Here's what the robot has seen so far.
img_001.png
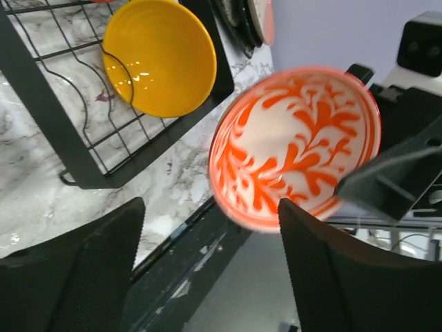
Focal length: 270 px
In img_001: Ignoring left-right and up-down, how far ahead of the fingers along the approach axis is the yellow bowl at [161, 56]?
210mm
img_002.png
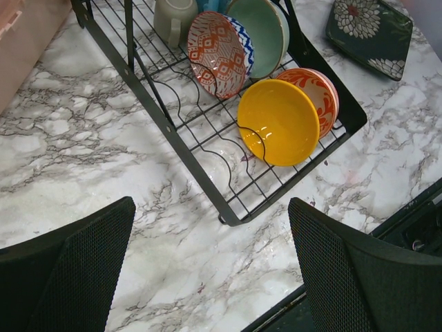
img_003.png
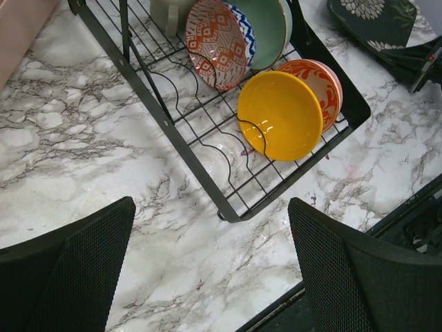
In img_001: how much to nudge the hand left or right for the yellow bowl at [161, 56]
left 63mm
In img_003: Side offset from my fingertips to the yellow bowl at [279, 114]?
right 85mm
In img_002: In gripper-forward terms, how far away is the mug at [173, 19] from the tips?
323mm
